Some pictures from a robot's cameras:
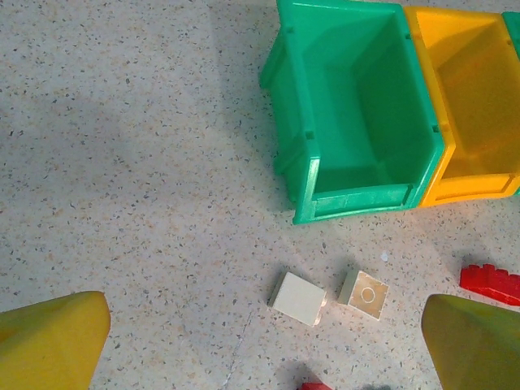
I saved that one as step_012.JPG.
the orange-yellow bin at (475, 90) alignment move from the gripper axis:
22.7 cm right, then 1.9 cm up
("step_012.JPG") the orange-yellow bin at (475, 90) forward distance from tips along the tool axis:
28.9 cm
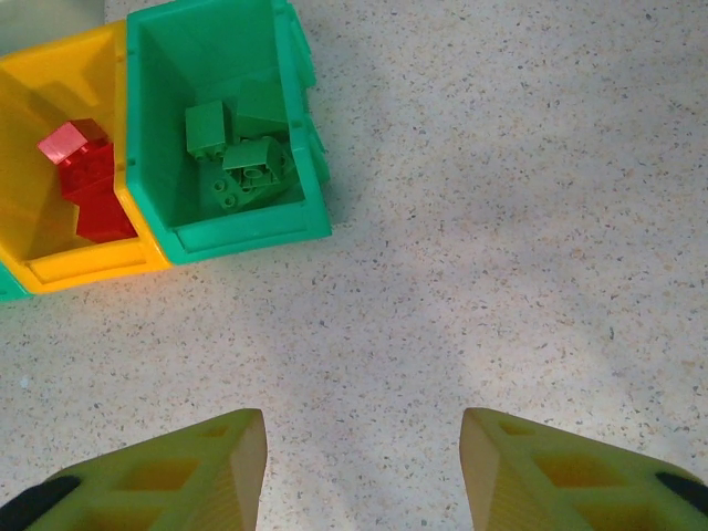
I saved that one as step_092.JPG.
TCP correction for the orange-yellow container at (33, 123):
27.2 cm left, then 2.4 cm up
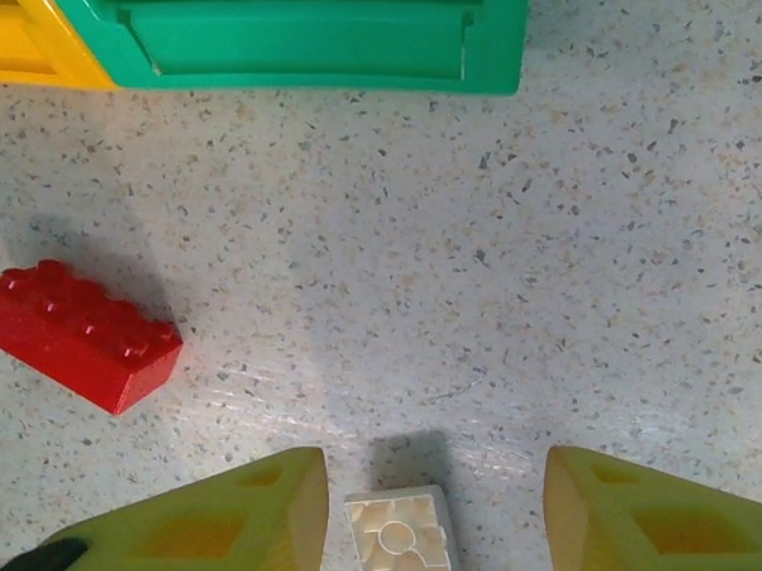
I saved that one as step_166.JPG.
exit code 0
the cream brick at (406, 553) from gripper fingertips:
13.4 cm
